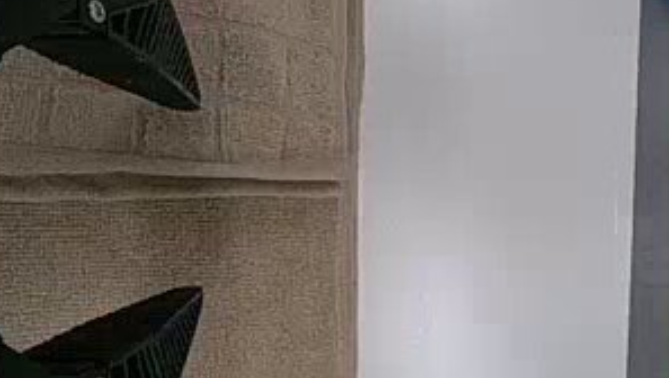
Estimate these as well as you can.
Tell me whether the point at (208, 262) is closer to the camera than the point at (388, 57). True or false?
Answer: True.
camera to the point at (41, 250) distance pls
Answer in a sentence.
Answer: Its depth is about 19.7 cm.
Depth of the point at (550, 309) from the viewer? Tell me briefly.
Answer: 31.9 cm.
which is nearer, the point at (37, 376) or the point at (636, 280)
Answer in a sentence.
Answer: The nearer one is the point at (37, 376).
